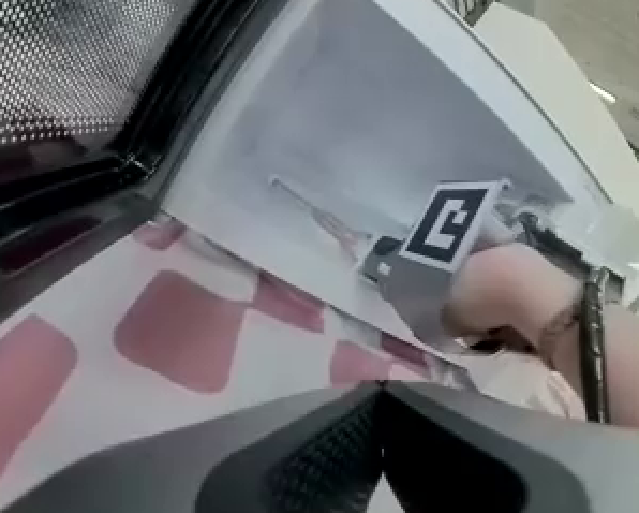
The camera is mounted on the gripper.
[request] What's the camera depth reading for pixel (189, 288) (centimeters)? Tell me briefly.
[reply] The camera is 21.4 cm from pixel (189, 288).
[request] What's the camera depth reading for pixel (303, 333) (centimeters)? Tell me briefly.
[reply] The camera is 24.5 cm from pixel (303, 333).
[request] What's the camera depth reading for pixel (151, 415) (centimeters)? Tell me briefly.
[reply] The camera is 13.4 cm from pixel (151, 415).
